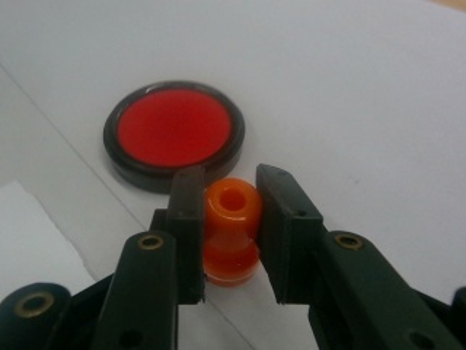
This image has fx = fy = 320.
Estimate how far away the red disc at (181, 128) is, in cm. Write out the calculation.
Physical size ≈ 5.5 cm
Opposite edges: (117, 128), (230, 128)
Apparent size = 230 - 117 = 113 px
Distance from the camera = focal length * physical size / apparent size = 320 * 5.5 / 113 = 15.6 cm
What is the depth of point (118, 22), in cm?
24.7
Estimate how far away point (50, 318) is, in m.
0.054
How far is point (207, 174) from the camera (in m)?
0.137
